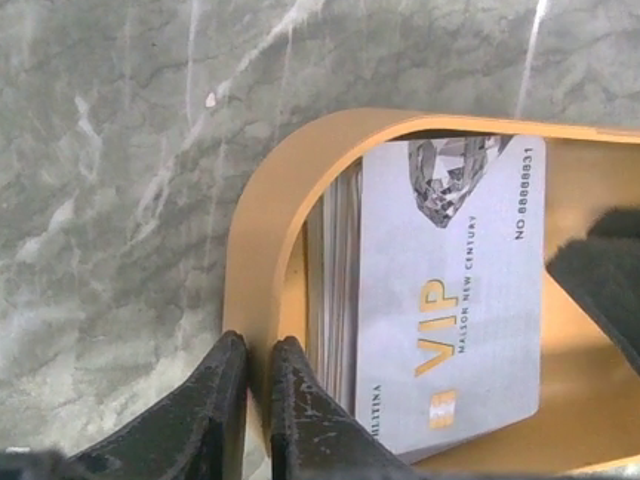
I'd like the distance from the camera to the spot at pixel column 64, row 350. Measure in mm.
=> 159mm or so.
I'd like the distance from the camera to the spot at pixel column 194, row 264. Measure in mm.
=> 168mm or so.
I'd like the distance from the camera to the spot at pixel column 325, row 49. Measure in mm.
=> 170mm or so.
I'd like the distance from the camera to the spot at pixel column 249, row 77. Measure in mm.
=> 163mm or so.
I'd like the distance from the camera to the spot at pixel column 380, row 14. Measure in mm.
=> 175mm or so.
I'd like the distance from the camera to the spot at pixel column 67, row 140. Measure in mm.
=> 147mm or so.
